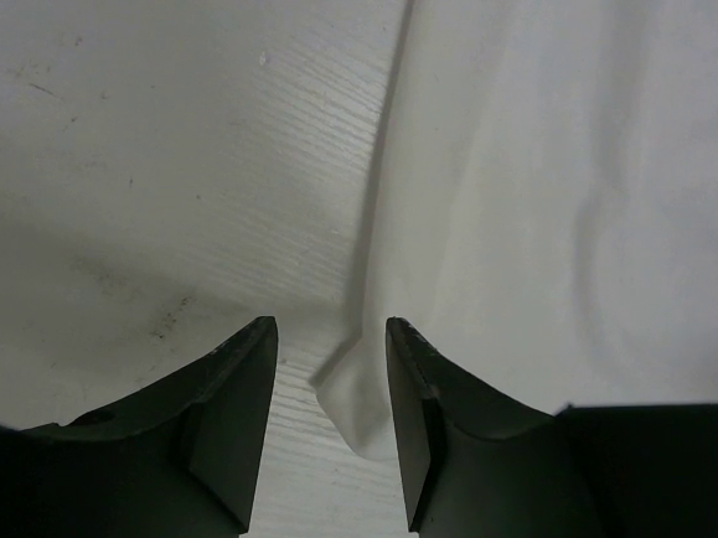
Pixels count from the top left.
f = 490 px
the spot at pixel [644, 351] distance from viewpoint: 9.1 in.
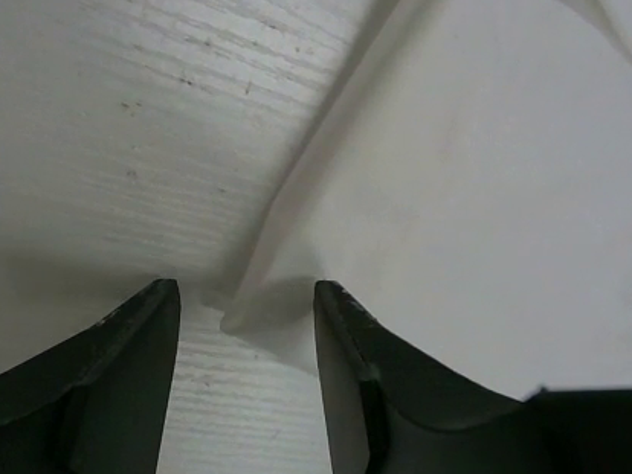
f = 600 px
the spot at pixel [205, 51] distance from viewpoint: 5.5 in.
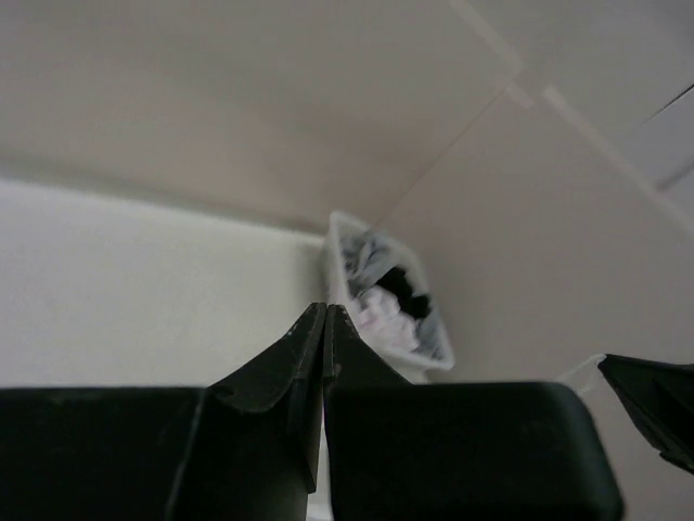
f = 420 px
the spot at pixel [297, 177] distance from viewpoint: 33.7 in.
